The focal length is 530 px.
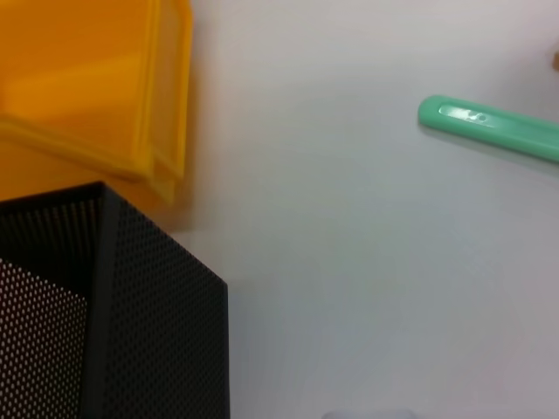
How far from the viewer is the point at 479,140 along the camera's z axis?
0.252 metres

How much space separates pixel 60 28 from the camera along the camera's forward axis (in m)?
0.311

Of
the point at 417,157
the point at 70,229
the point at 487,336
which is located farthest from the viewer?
the point at 417,157

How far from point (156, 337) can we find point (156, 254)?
1.11 inches

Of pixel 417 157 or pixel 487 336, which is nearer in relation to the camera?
pixel 487 336

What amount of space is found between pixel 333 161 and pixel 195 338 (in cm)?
11.8

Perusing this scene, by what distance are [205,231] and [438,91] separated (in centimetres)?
13.7

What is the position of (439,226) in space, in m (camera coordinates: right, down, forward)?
(0.075, 0.007, 0.241)

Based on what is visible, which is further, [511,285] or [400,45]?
[400,45]

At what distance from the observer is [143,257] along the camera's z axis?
172 mm

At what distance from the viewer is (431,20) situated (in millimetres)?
288

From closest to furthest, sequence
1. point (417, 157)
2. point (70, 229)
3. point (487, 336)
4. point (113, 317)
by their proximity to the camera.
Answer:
point (113, 317)
point (70, 229)
point (487, 336)
point (417, 157)

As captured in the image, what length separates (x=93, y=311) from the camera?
0.143 metres

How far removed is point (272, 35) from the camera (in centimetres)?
31.6

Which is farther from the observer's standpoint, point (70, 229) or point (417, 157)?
point (417, 157)

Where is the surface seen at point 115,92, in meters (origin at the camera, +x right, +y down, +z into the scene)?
(-0.096, -0.073, 0.325)

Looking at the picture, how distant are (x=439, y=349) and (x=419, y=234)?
2.02 inches

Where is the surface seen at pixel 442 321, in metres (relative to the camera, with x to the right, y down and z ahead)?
(0.070, 0.046, 0.224)

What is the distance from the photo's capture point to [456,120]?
25.0cm

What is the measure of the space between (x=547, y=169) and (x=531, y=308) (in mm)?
64

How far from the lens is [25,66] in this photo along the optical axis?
1.107 ft

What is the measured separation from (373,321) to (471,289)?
0.043 metres

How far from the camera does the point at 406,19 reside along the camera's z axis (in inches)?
11.55
